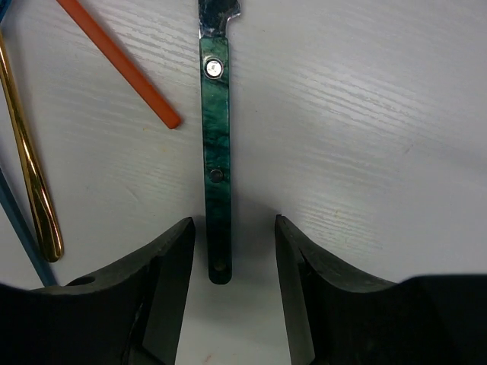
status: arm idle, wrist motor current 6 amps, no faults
Q1. Teleop check — nudging the hand 30 millimetres forward, would it still be short of the point at (216, 167)? Yes or no?
A1. no

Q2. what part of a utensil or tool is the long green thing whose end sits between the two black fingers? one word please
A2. handle

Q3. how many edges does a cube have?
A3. a cube has 12 edges.

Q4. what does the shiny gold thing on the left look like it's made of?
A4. polished gold-coloured metal

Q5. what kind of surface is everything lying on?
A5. it's all on a pale, whitish surface with a faint wood grain.

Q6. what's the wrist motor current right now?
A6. the wrist motor current is 6 amps.

